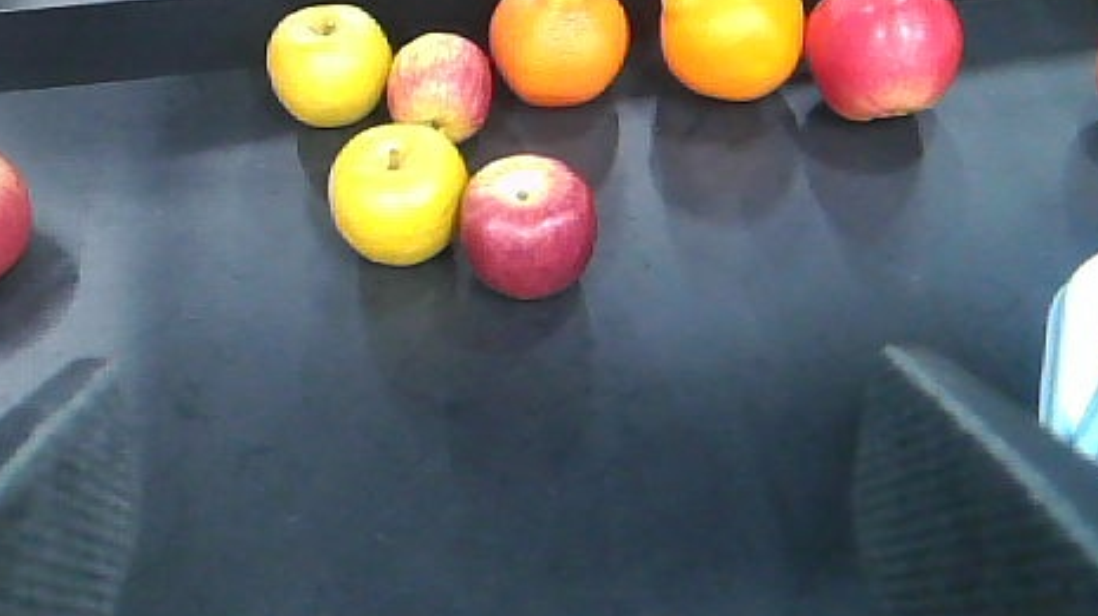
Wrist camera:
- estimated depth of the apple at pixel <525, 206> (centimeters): 62.9
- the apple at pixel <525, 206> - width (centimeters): 7.3
